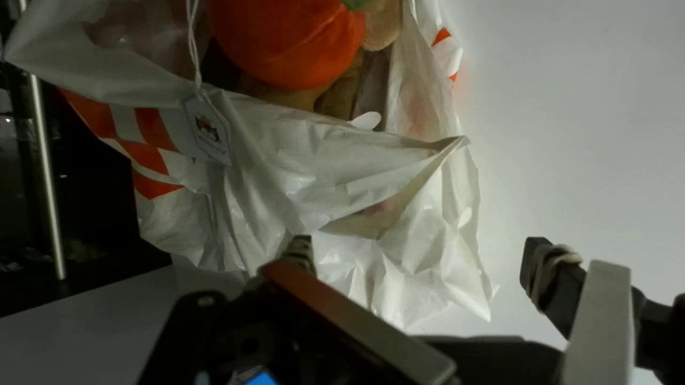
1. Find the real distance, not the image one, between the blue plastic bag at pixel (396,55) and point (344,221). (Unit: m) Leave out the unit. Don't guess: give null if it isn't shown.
null
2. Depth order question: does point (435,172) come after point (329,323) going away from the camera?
yes
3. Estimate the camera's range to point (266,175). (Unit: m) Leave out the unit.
0.224
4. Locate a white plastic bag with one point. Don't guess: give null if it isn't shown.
(332,166)
